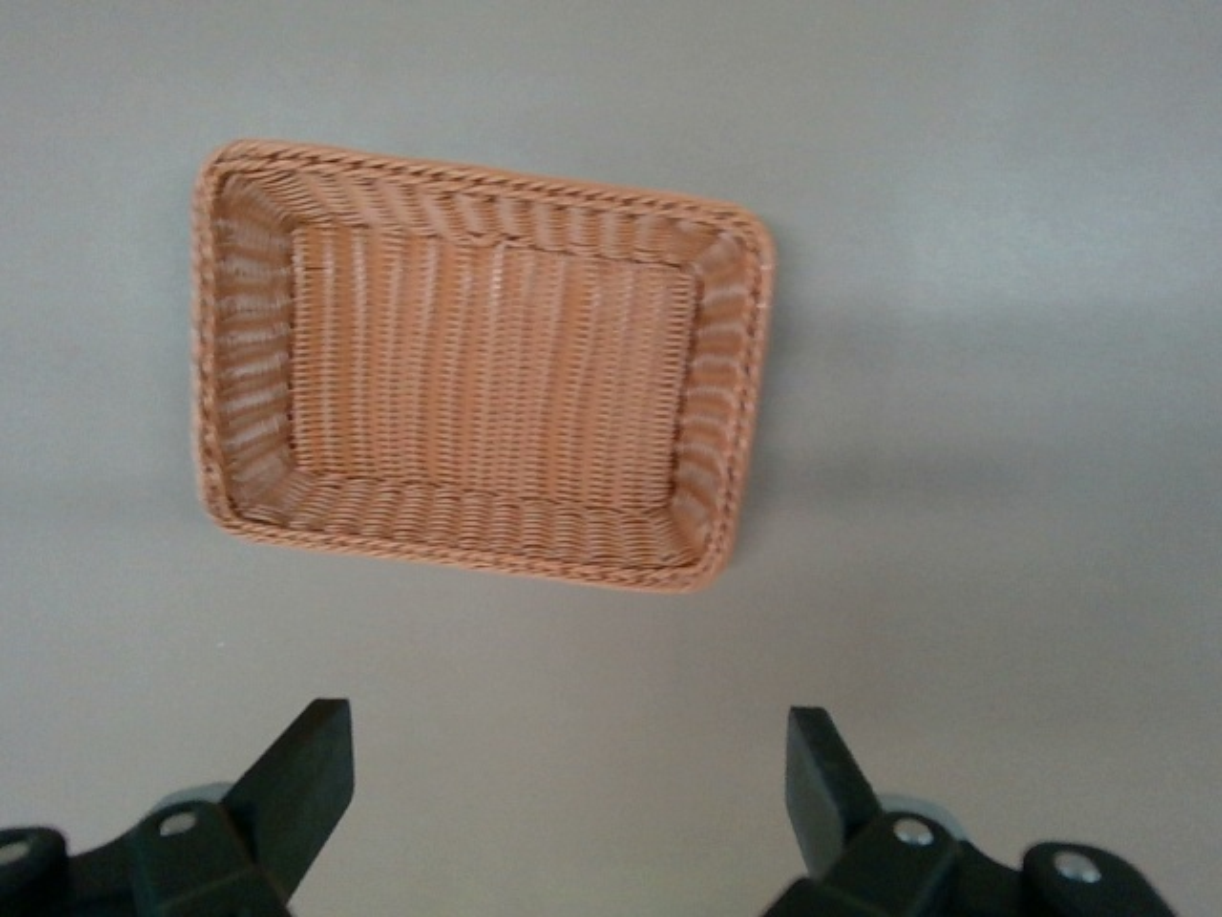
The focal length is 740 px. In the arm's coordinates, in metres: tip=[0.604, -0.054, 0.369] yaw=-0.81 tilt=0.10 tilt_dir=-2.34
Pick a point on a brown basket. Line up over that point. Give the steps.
Brown basket: pixel (468, 367)
Going straight down, the gripper lands at: (600, 456)
Error right in the picture ≈ -0.089 m
Error up in the picture ≈ 0.064 m
Picture right, in the arm's axes = (cos(yaw), sin(yaw)) = (cos(-0.81), sin(-0.81)) = (0.689, -0.724)
Picture up, in the arm's axes = (-sin(yaw), cos(yaw)) = (0.724, 0.689)
Move = error right × picture right + error up × picture up = -0.089 × (0.689, -0.724) + 0.064 × (0.724, 0.689) = (-0.015, 0.109) m
New position = tip + move = (0.604, -0.054) + (-0.015, 0.109) = (0.589, 0.055) m
Length of the move = √((-0.015)² + 0.109²) = 0.110 m
Lined up before moving (within 0.02 m)? 0.110 ≥ 0.02, so no
